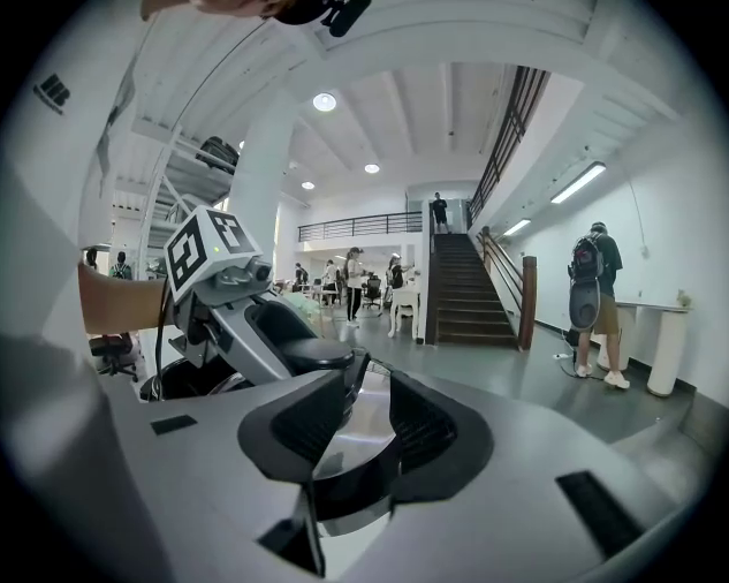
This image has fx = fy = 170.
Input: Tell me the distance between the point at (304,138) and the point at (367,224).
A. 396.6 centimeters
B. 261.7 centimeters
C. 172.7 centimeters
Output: A. 396.6 centimeters
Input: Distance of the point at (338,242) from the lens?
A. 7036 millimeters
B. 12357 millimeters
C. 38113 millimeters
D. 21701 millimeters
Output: A. 7036 millimeters
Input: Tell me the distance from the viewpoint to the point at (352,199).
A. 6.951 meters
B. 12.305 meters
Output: A. 6.951 meters
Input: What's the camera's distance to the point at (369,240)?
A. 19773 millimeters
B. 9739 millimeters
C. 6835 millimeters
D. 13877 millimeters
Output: C. 6835 millimeters
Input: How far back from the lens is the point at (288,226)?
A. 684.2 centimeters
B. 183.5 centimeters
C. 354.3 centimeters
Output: A. 684.2 centimeters
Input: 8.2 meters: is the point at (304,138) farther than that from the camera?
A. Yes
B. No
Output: B. No
